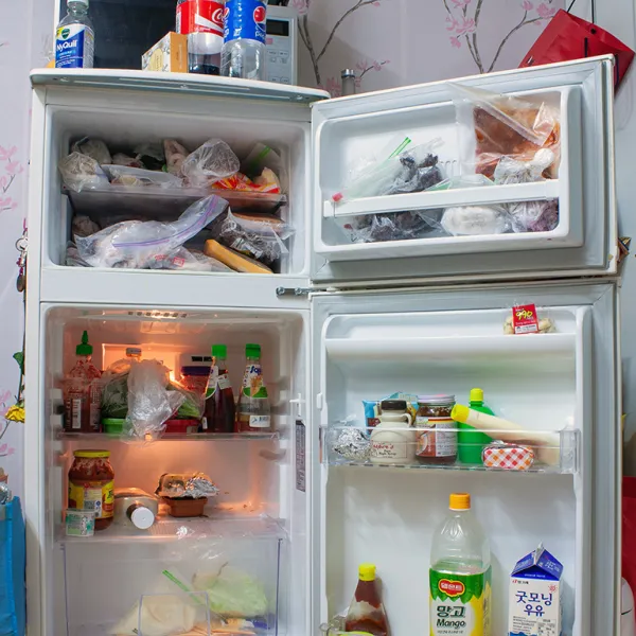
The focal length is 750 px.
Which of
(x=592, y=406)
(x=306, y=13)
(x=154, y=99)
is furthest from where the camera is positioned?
(x=306, y=13)

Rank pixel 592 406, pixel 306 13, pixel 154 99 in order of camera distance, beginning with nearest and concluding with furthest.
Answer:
1. pixel 592 406
2. pixel 154 99
3. pixel 306 13

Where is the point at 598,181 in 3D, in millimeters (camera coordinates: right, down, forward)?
(480, -233, 1288)

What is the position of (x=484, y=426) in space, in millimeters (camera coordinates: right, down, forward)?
(293, 191, 1320)

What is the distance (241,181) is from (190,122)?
6.6 inches

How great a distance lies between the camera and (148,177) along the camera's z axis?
5.24ft

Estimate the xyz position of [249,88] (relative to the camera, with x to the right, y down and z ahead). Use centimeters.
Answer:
(-14, -46, 150)

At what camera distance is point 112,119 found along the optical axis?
156 cm

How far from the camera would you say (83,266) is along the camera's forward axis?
1.56m

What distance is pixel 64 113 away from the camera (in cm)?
152

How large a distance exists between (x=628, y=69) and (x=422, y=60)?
0.55m

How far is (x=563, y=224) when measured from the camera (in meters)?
1.23

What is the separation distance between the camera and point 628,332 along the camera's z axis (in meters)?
1.83

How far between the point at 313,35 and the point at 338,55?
0.29ft

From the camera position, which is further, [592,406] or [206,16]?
[206,16]

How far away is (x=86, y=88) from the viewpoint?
148 centimetres

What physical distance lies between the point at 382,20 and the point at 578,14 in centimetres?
56

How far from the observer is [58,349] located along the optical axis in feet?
5.22

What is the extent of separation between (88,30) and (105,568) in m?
1.17

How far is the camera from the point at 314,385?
4.88 ft

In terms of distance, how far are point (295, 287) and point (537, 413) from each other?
53 centimetres

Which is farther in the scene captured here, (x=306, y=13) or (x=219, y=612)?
(x=306, y=13)
